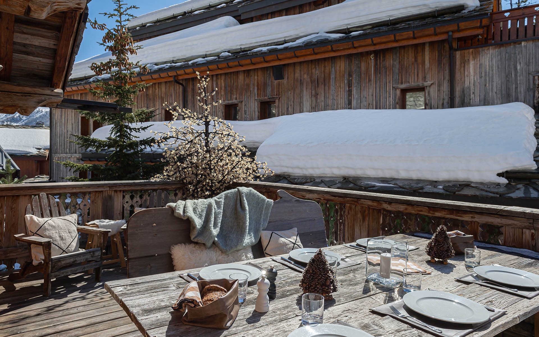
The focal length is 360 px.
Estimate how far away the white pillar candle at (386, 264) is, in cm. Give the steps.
Edges: (385, 252), (385, 278)
Actual size: about 12.5 cm
Size in pixels = 278 - 252 = 26 px
Depth = focal length * actual size / size in pixels = 360 * 12.5 / 26 = 173.1 cm
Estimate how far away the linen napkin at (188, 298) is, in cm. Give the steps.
Edges: (171, 307), (201, 299)
Actual size: about 11.6 cm
Size in pixels = sqrt((201 - 171)^2 + (307 - 299)^2) = 31 px
Depth = focal length * actual size / size in pixels = 360 * 11.6 / 31 = 134.7 cm
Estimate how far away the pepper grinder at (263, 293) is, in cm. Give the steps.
Edges: (263, 274), (261, 312)
Actual size: about 15.3 cm
Size in pixels = sqrt((263 - 261)^2 + (312 - 274)^2) = 38 px
Depth = focal length * actual size / size in pixels = 360 * 15.3 / 38 = 144.9 cm
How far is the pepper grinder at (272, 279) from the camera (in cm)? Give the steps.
Edges: (271, 265), (271, 299)
Actual size: about 15.4 cm
Size in pixels = 299 - 265 = 34 px
Depth = focal length * actual size / size in pixels = 360 * 15.4 / 34 = 163.1 cm
